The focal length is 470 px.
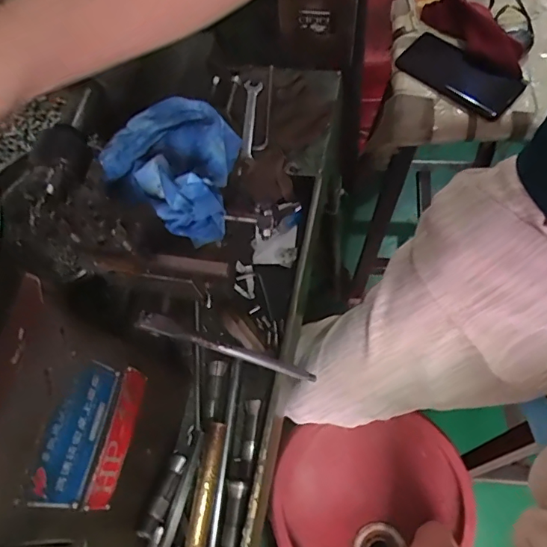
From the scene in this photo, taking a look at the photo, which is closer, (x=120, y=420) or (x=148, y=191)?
(x=148, y=191)

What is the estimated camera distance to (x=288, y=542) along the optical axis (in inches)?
27.78

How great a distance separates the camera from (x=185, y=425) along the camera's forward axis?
0.510m

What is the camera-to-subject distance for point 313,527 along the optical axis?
714 millimetres

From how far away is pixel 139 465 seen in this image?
459 millimetres

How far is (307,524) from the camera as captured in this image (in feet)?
2.346

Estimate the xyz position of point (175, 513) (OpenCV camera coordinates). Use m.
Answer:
(-0.094, 0.231, 0.454)

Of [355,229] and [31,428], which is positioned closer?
[31,428]

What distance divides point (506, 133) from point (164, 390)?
0.534 metres

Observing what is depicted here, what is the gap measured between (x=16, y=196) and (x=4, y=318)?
0.726 ft

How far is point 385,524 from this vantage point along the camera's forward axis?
717 millimetres

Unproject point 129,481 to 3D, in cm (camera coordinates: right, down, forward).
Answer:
(-13.7, 19.8, 45.0)

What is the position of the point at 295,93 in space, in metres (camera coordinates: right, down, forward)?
(0.029, -0.233, 0.613)

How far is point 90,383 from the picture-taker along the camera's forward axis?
1.139 feet

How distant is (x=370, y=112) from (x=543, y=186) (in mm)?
892

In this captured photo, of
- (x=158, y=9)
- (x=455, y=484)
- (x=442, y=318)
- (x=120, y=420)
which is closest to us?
(x=158, y=9)

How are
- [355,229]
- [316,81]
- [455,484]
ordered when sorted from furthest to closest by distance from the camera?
1. [355,229]
2. [455,484]
3. [316,81]

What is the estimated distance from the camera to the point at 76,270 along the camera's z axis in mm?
376

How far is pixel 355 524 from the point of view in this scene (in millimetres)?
719

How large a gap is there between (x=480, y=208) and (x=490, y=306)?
0.293 feet

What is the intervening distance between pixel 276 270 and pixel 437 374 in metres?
0.213

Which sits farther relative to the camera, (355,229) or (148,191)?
(355,229)

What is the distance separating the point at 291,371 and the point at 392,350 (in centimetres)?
10.4
